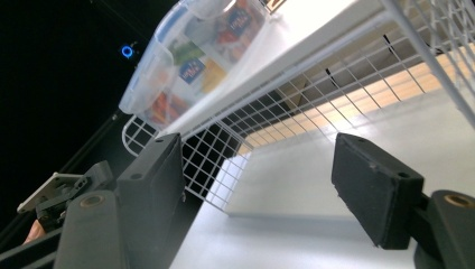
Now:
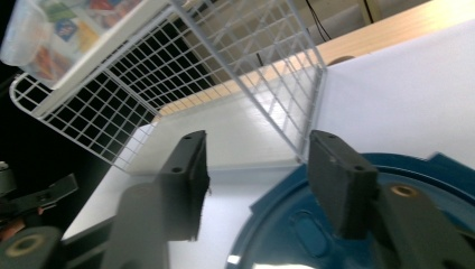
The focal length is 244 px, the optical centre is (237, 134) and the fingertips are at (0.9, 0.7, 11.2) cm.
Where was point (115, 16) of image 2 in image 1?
[241, 47]
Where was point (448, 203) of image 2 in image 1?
out of view
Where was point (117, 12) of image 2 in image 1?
[241, 43]
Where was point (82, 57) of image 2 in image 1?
[203, 98]
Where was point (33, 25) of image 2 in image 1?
[158, 70]
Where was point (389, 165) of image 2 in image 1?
out of view
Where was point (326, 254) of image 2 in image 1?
out of view
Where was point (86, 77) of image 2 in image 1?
[207, 120]
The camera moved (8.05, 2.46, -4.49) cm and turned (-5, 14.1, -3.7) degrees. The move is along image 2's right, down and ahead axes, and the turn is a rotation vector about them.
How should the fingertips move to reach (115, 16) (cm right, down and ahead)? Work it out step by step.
Match in image 1: (241, 47)
Lens distortion: small
Without the rotation = (241, 47) rotated by (5, -14.1, 3.7) degrees = (186, 18)
Disparity in x = 186 - 115 = 71 px
Pixels from centre = 186 - 237 = -51 px
Depth = (focal length · move right - pixels from centre · move ahead) / disparity = (244 · 8.05 - (-51) · (-4.49)) / 71 = (1964.2 - 228.99) / 71 = 1735.21 / 71 = 24.4 cm
Right of the camera = (x - centre x) · depth / focal length = (115 - 237) · 24.4 / 244 = -12.2 cm
Down from the camera = (y - centre y) · depth / focal length = (16 - 134) · 24.4 / 244 = -11.8 cm
From the fingertips = (right, down, depth) - fingertips = (-12.2, -11.8, 24.4) - (0.9, 0.7, 11.2) = (-13.1, -12.5, 13.2) cm
If I closed now, would that point be between the fingertips? no
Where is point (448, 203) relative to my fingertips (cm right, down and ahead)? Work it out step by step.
Match in image 1: out of view, so can't triangulate
Estimated depth ≈ 10.6 cm
Right of the camera = (x - centre x) · depth / focal length = (448 - 237) · 10.6 / 244 = 9.2 cm
Down from the camera = (y - centre y) · depth / focal length = (203 - 134) · 10.6 / 244 = 3.0 cm
From the fingertips = (right, down, depth) - fingertips = (9.2, 3.0, 10.6) - (0.9, 0.7, 11.2) = (8.3, 2.3, -0.6) cm
If I closed now, would that point be between the fingertips? no
